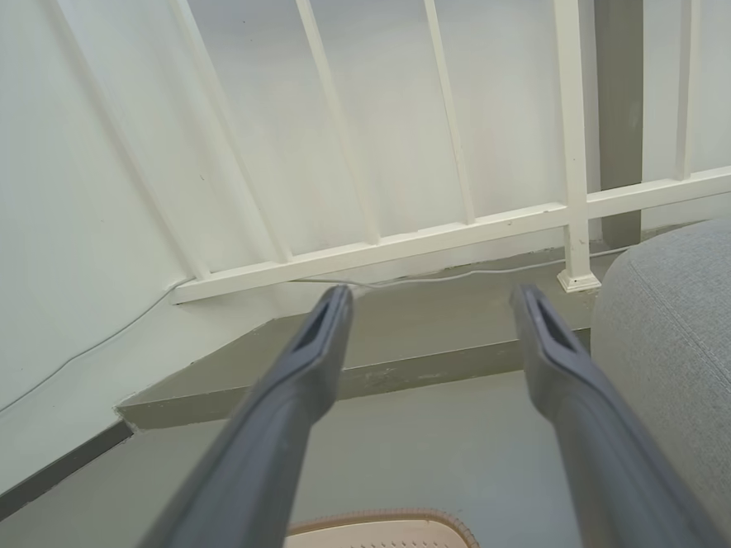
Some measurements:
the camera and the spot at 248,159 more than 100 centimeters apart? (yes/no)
no

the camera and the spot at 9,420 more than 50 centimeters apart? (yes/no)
yes

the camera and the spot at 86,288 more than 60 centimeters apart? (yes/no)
yes

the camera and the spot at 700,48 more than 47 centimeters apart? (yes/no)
yes

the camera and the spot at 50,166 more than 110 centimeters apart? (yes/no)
no

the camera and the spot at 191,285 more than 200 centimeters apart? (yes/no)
no

